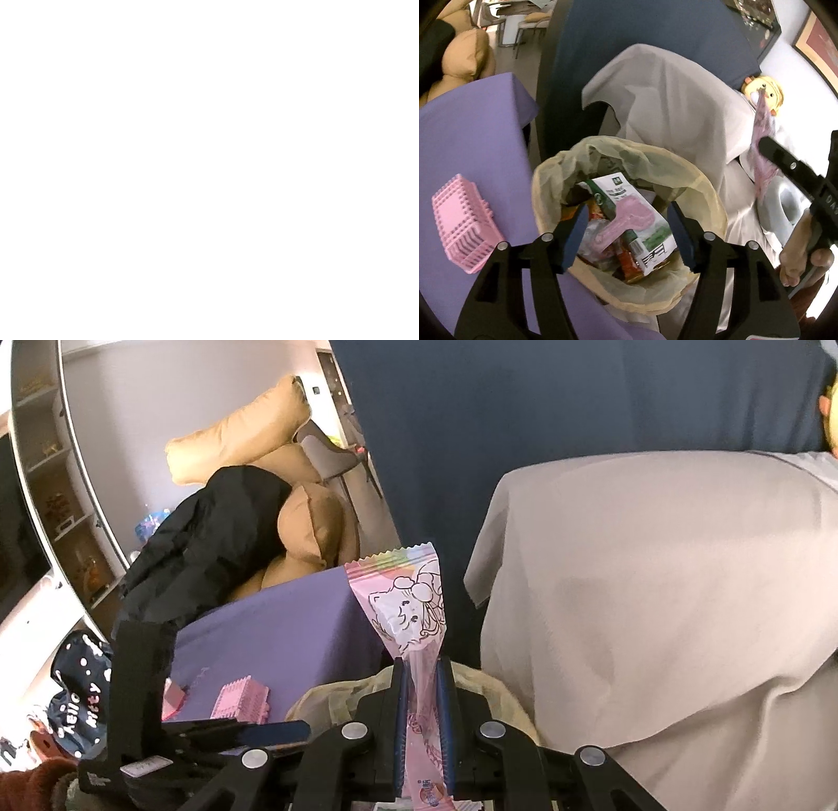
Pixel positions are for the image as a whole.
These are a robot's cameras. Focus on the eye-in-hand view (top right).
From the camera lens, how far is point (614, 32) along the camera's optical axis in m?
0.250

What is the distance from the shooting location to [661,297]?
13.6 centimetres

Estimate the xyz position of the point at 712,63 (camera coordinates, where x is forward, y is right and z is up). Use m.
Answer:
(0.433, 0.309, 0.374)

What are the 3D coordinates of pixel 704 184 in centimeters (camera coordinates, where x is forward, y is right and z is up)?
(20.5, 10.8, -2.4)

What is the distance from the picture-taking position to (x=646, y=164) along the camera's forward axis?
0.842 feet

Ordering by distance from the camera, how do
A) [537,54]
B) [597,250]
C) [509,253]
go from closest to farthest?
[509,253] → [597,250] → [537,54]

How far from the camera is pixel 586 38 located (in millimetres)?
241

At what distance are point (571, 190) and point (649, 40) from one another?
371 millimetres

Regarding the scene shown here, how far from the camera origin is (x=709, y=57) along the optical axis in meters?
0.401

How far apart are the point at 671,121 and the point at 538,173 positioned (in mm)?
199

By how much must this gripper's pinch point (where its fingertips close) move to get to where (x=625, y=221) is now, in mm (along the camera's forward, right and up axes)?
(70, -1, -37)

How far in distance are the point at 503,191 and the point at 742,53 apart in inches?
33.39

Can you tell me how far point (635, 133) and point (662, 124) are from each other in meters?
0.055

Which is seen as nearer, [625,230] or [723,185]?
[625,230]

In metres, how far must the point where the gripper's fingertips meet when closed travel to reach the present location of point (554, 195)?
0.075

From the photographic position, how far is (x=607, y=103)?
1.304 feet

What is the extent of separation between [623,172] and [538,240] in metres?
0.220

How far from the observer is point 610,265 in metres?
0.191

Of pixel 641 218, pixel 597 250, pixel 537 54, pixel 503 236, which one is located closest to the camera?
pixel 503 236

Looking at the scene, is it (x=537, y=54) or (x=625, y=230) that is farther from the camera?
(x=537, y=54)

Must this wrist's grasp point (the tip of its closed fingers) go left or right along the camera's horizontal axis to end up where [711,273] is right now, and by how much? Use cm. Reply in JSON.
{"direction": "right", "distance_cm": 3.5}

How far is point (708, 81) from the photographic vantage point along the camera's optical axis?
21.6 cm

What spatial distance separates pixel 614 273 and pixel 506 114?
27.8cm

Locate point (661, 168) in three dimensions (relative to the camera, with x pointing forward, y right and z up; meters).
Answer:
(0.246, 0.054, -0.003)

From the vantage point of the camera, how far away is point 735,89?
2.102ft

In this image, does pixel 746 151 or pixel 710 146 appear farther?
pixel 746 151

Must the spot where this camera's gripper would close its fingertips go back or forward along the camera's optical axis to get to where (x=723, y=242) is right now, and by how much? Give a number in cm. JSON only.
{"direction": "back", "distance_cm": 6.3}
